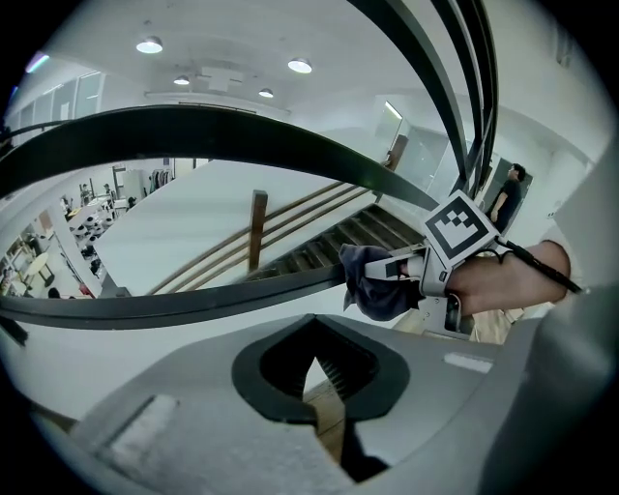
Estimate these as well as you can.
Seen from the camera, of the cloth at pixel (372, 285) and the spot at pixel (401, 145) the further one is the spot at pixel (401, 145).
